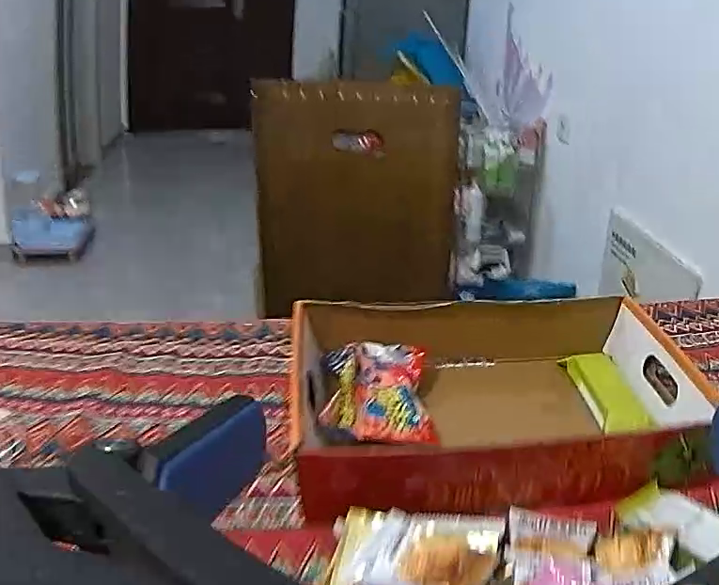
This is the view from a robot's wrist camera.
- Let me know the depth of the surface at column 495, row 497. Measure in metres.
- about 0.478 m
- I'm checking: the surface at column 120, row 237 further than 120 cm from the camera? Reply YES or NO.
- YES
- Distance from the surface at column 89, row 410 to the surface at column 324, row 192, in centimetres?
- about 76.8 cm
